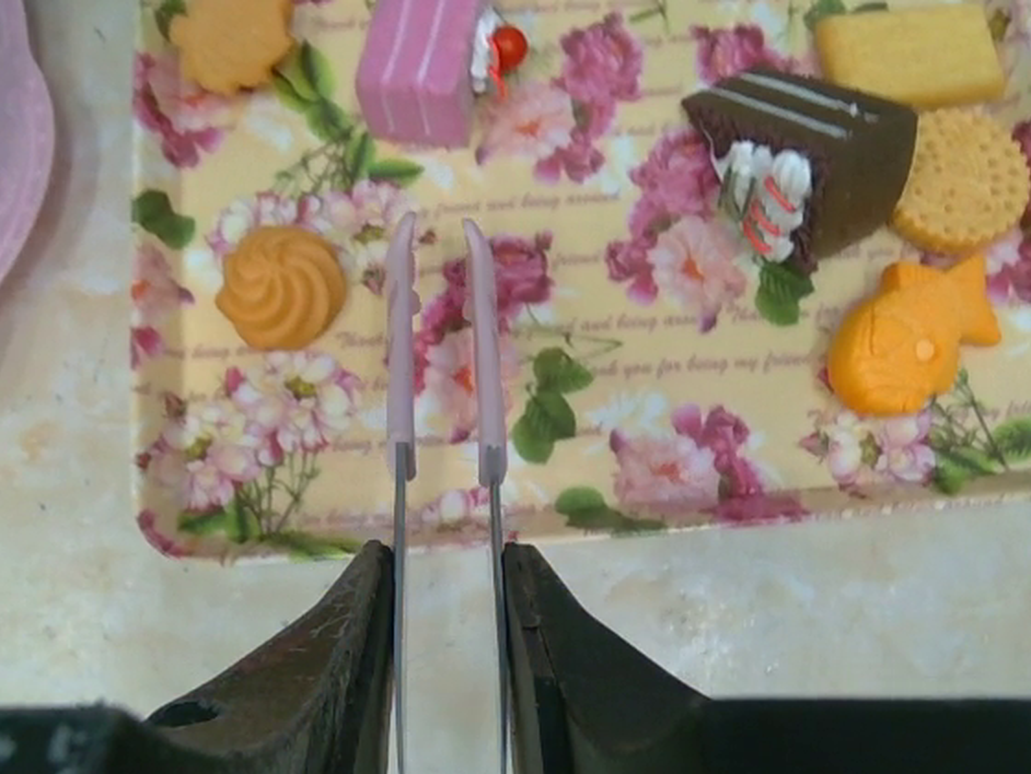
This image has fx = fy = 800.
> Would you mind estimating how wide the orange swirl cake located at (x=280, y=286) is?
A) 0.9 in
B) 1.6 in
B
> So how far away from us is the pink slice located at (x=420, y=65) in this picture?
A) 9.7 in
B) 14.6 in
A
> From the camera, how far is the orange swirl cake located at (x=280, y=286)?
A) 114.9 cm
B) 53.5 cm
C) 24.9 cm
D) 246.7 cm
C
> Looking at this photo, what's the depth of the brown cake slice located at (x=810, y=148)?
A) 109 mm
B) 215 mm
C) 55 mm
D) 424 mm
B
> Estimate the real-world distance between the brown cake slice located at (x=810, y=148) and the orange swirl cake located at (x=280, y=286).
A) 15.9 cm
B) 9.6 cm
A
